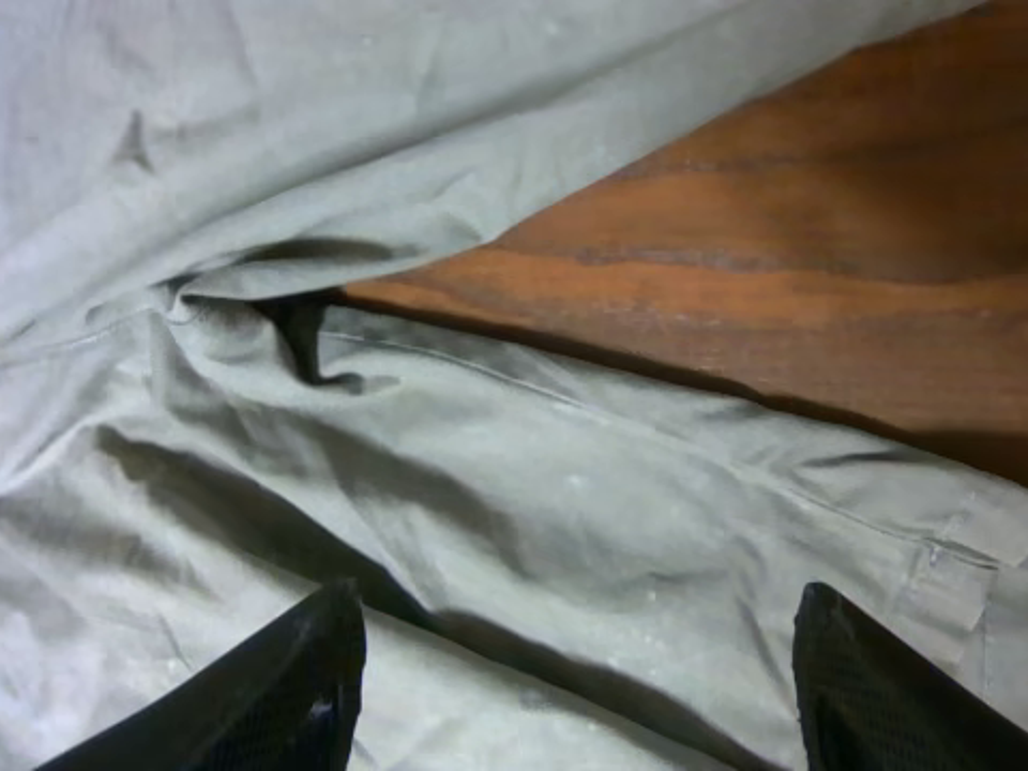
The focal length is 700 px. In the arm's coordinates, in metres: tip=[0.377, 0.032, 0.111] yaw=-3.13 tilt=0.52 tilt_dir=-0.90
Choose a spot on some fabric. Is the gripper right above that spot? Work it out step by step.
Fabric: at (193, 446)
Spot straight below the gripper: (713, 489)
Error right in the picture ~ -0.206 m
Error up in the picture ~ 0.003 m
Picture right, in the arm's axes = (cos(yaw), sin(yaw)) = (cos(-3.13), sin(-3.13)) = (-1.000, -0.012)
Picture up, in the arm's axes = (-sin(yaw), cos(yaw)) = (0.012, -1.000)
Move = error right * picture right + error up * picture up = -0.206 * (-1.000, -0.012) + 0.003 * (0.012, -1.000) = (0.206, -0.001) m
Goal = tip + move = (0.377, 0.032) + (0.206, -0.001) = (0.583, 0.031) m
Length of the move = sqrt(0.206**2 + (-0.001)**2) = 0.206 m
Lined up (within 0.02 m)? 0.206 >= 0.02, so no
